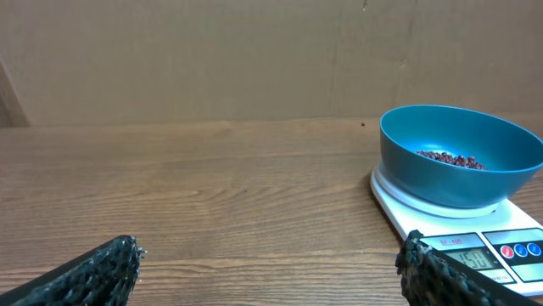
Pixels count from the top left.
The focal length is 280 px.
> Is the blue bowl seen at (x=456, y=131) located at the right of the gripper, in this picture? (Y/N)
Y
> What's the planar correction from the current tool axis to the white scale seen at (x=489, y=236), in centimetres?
right 23.2, then down 13.5
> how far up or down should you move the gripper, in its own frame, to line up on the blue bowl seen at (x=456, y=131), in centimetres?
down 7.0
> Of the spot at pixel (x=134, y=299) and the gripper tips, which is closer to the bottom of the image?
the spot at pixel (x=134, y=299)
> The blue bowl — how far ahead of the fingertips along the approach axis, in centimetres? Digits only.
29.3
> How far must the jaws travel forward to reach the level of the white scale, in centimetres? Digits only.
15.2
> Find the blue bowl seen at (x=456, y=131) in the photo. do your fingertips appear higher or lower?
lower
